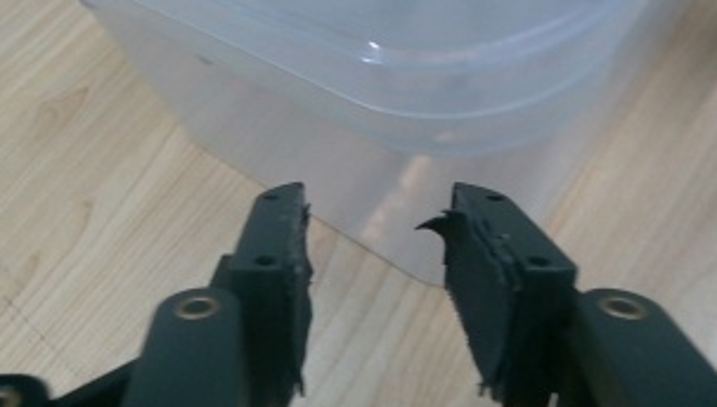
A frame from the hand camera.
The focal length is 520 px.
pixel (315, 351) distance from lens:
180 millimetres
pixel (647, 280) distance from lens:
173 millimetres
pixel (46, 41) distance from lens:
302 millimetres
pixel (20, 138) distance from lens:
263 millimetres
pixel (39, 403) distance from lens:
57 millimetres
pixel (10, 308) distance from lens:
211 millimetres
